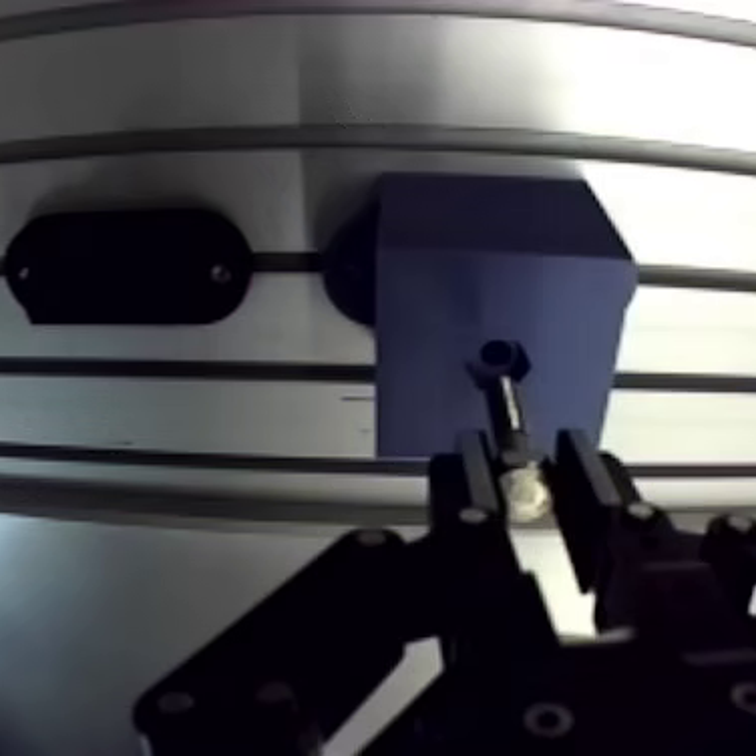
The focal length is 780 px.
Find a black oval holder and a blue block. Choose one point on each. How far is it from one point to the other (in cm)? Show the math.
Black oval holder: pixel (107, 266), depth ≈ 27.7 cm
Blue block: pixel (505, 266), depth ≈ 21.6 cm
Difference across the image ≈ 13.9 cm
Depth difference = 27.7 - 21.6 = 6.1 cm
Distance = √(difference across the image² + depth difference²) = √(13.9² + 6.1²) = 15.2 cm
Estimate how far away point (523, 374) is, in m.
0.235
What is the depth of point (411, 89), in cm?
25.3
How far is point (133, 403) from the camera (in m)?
0.333
